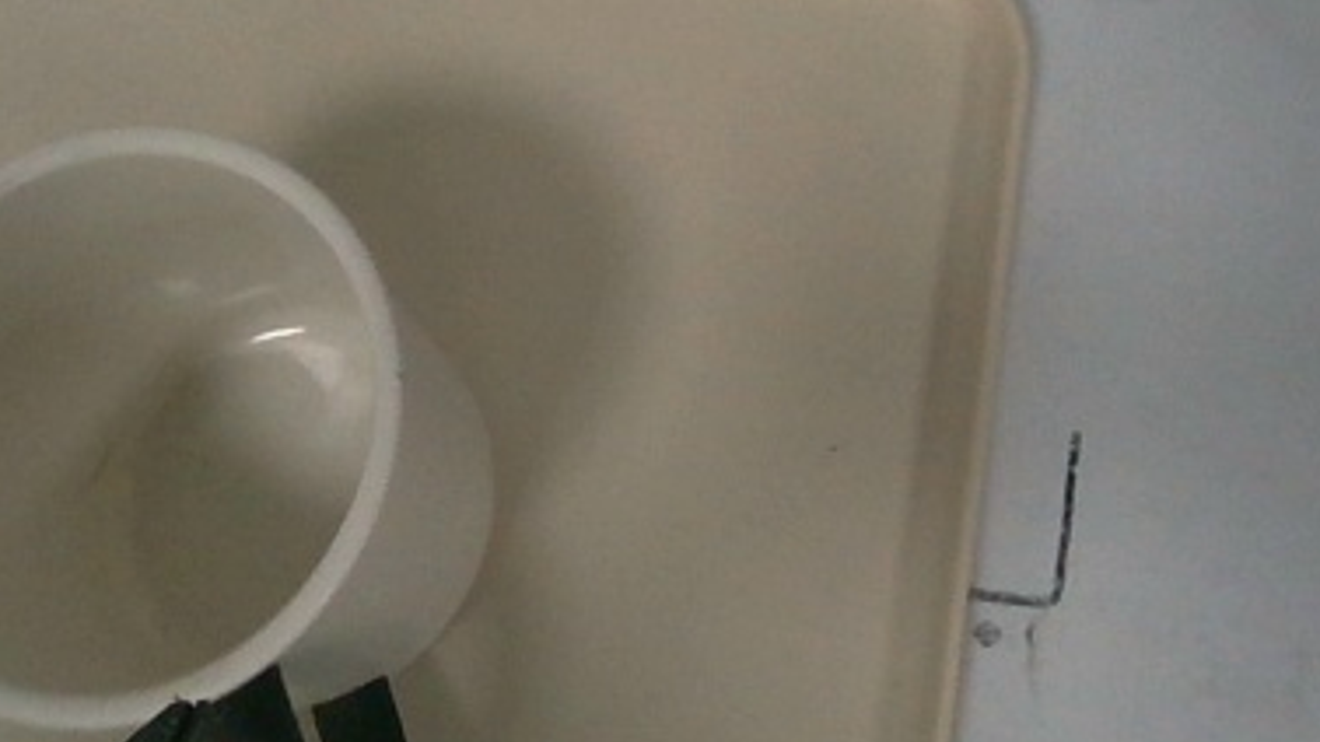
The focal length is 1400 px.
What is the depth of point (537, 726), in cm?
28.0
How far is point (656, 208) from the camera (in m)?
0.306
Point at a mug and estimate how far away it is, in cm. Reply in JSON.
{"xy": [148, 460], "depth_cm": 30.3}
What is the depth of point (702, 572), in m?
0.284
